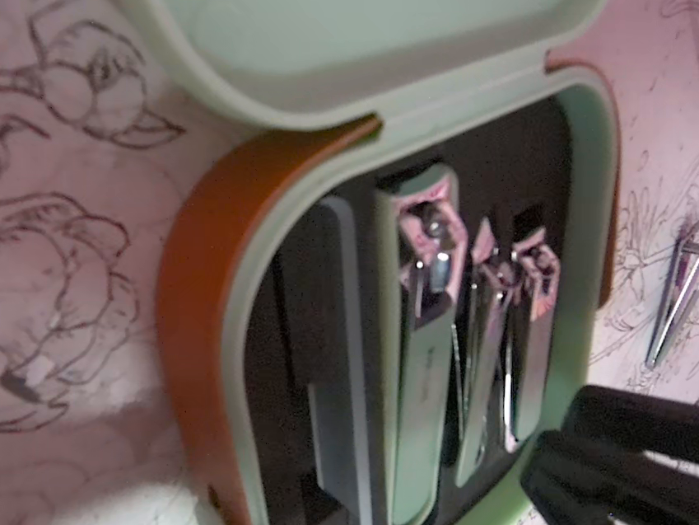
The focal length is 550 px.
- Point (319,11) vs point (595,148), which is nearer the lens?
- Point (319,11).
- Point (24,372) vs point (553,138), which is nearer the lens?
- Point (24,372).
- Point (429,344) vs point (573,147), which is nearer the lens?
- Point (429,344).
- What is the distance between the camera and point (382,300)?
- About 9.7 centimeters from the camera.
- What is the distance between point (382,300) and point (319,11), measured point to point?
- ~4.4 centimeters
